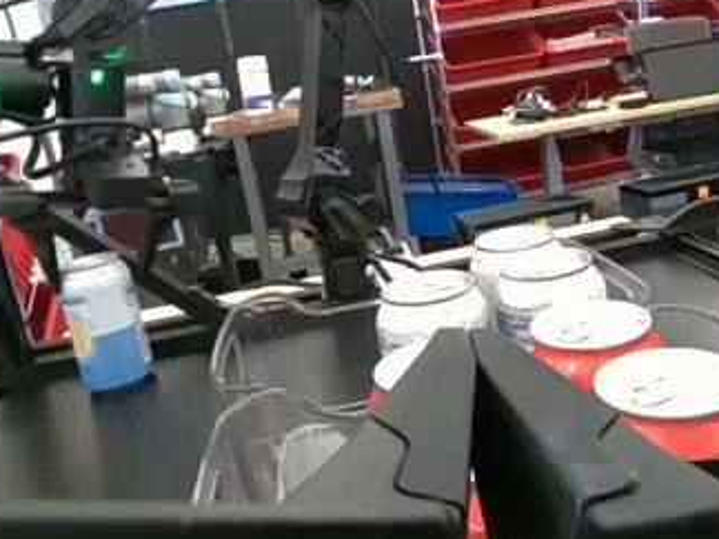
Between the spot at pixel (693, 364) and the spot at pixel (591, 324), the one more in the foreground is the spot at pixel (693, 364).
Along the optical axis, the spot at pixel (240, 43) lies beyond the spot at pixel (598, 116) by 1.105 metres.
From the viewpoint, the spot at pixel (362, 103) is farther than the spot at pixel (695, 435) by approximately 2.417 metres.
